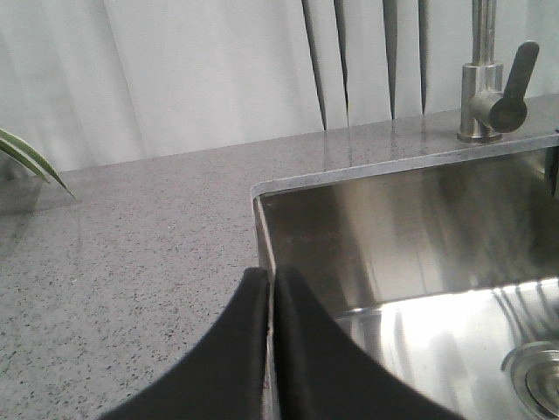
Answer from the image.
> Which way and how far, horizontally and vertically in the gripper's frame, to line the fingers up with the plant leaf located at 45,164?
left 0.245 m; down 0.079 m
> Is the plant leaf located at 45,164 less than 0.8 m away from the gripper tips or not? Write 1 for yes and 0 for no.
1
